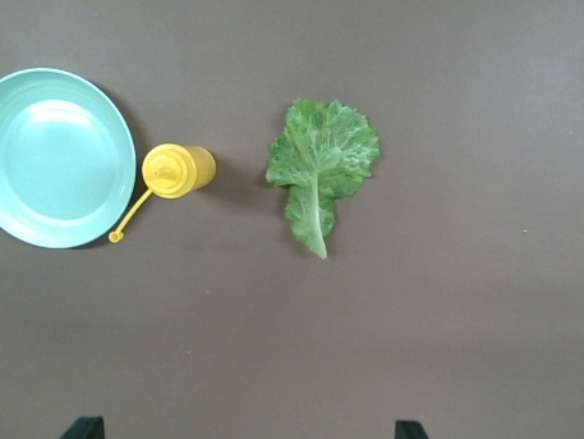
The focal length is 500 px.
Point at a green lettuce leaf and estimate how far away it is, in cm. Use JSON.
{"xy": [325, 152], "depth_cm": 54.7}
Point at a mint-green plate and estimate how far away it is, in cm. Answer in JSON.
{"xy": [49, 154], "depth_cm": 57.3}
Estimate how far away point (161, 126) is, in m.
0.57
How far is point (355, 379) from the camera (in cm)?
61.8
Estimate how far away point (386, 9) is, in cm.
53.2
